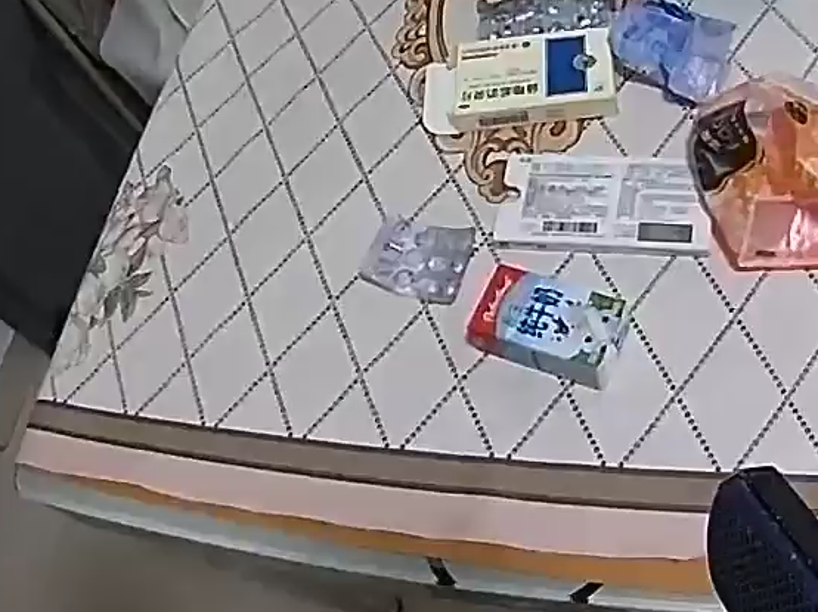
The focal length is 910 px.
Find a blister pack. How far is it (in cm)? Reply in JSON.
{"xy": [417, 263], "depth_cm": 62.7}
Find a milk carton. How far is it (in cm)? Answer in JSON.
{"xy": [547, 325], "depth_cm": 54.0}
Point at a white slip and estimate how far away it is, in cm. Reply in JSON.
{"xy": [609, 214], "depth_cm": 59.0}
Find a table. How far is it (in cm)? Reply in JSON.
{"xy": [273, 157], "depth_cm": 73.5}
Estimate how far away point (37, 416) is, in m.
0.669
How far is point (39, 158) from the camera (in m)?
1.484
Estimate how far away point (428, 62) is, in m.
0.730
